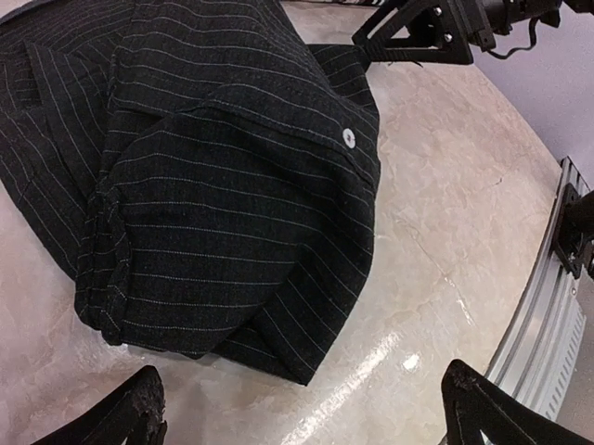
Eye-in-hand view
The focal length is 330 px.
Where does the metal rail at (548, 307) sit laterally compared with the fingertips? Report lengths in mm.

right: 281 millimetres

